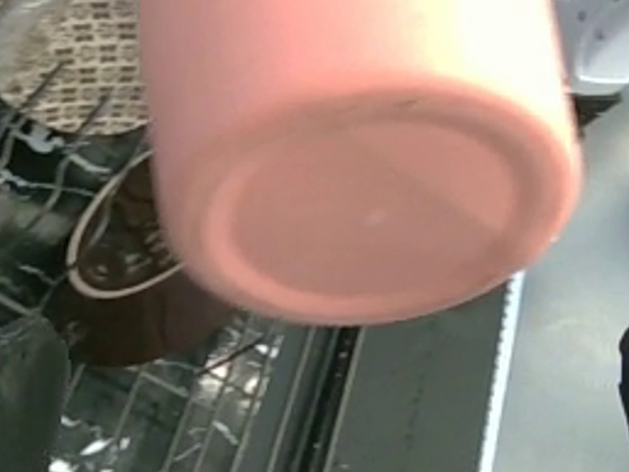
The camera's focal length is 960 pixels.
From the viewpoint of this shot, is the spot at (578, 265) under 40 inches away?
Yes.
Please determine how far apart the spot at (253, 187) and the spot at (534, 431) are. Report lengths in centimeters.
57.9 centimeters.
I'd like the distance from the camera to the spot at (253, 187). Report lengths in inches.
5.2 inches.
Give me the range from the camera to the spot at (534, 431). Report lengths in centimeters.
66.9 centimeters.
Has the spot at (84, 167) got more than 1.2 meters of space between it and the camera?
No.
